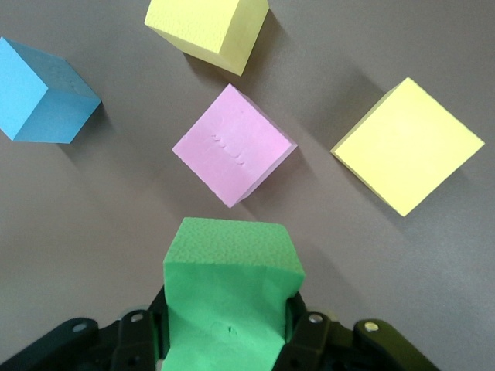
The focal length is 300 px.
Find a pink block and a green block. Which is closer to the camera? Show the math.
Pink block: at (234, 145), depth ~ 20.7 cm
Green block: at (232, 294), depth ~ 12.7 cm
Depths: 12.7 < 20.7
Closer to the camera: green block
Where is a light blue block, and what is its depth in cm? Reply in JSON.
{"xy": [42, 93], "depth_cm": 23.6}
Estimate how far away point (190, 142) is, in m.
0.213
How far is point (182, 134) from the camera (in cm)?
27.7
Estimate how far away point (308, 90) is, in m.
0.248
